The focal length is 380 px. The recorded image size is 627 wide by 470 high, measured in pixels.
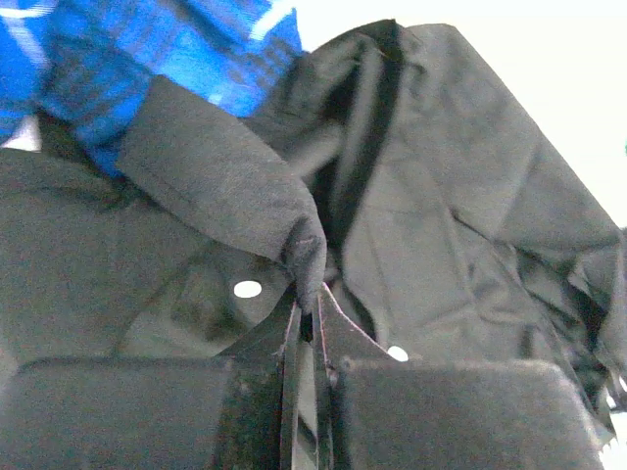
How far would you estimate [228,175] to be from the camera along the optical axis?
0.148 metres

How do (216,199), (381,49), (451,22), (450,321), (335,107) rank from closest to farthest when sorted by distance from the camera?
(216,199) < (381,49) < (335,107) < (450,321) < (451,22)

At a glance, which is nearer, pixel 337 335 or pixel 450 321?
pixel 337 335

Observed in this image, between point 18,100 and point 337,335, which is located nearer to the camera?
point 337,335

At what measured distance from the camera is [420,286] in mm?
295

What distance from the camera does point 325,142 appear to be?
9.85 inches

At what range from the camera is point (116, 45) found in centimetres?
19.0

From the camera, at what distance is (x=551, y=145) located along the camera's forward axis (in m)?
0.321

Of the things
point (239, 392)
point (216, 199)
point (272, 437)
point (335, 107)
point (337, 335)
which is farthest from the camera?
point (335, 107)

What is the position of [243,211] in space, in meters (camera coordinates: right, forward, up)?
(-0.028, 0.146, 0.011)

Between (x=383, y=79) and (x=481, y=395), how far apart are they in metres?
0.245

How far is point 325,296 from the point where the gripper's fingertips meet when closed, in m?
0.029

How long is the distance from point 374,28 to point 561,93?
277mm

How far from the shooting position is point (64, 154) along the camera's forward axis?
0.844ft

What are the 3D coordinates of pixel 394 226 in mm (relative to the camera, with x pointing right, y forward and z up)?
(61, 294, 11)

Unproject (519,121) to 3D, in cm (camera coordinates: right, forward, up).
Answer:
(17.1, 31.6, 10.0)

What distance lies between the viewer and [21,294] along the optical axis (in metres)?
0.198

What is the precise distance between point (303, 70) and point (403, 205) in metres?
0.124

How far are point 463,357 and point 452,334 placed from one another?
2.7cm

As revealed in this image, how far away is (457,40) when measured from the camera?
1.059 ft

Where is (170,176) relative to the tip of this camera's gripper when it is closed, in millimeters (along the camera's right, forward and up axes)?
(-56, 6, 45)

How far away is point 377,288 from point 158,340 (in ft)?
0.488

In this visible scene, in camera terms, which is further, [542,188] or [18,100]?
[542,188]

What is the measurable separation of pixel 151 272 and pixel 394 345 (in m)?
0.175

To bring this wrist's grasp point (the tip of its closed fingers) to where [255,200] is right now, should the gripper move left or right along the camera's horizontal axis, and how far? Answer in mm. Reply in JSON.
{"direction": "left", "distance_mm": 19}

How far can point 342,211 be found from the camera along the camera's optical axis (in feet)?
0.766

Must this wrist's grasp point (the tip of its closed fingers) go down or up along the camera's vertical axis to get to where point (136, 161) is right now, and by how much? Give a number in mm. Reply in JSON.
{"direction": "up", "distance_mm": 53}
